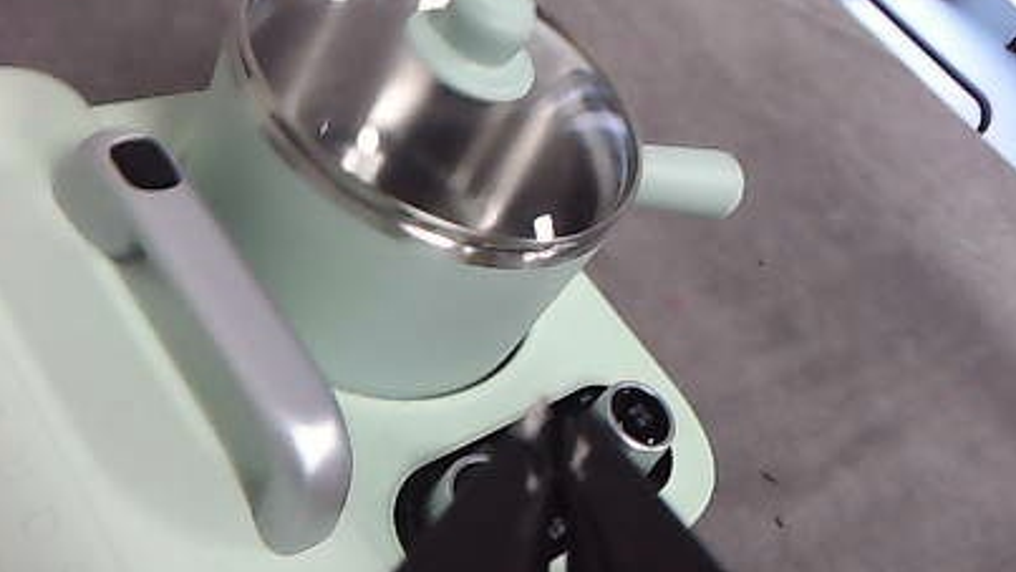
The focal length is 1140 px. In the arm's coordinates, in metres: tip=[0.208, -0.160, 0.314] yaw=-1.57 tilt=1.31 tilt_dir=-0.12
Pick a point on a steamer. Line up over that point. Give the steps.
Steamer: pixel (392, 293)
Where the gripper would land: below the picture
Error right in the picture ≈ 0.014 m
Error up in the picture ≈ 0.198 m
Picture right, in the arm's axes = (cos(yaw), sin(yaw)) = (cos(-1.57), sin(-1.57)) = (0.001, -1.000)
Picture up, in the arm's axes = (-sin(yaw), cos(yaw)) = (1.000, 0.001)
Move = error right × picture right + error up × picture up = 0.014 × (0.001, -1.000) + 0.198 × (1.000, 0.001) = (0.198, -0.014) m
New position = tip + move = (0.208, -0.160) + (0.198, -0.014) = (0.406, -0.174) m
Distance to move = √(0.198² + (-0.014)²) = 0.198 m
Lined up before moving (within 0.02 m)? 0.198 ≥ 0.02, so no
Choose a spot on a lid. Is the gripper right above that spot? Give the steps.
Lid: pixel (439, 91)
Where the gripper would land: below the picture
Error right in the picture ≈ 0.009 m
Error up in the picture ≈ 0.251 m
Picture right, in the arm's axes = (cos(yaw), sin(yaw)) = (cos(-1.57), sin(-1.57)) = (0.001, -1.000)
Picture up, in the arm's axes = (-sin(yaw), cos(yaw)) = (1.000, 0.001)
Move = error right × picture right + error up × picture up = 0.009 × (0.001, -1.000) + 0.251 × (1.000, 0.001) = (0.251, -0.009) m
New position = tip + move = (0.208, -0.160) + (0.251, -0.009) = (0.459, -0.169) m
Distance to move = √(0.251² + (-0.009)²) = 0.251 m
Lined up (within 0.02 m)? 0.251 ≥ 0.02, so no
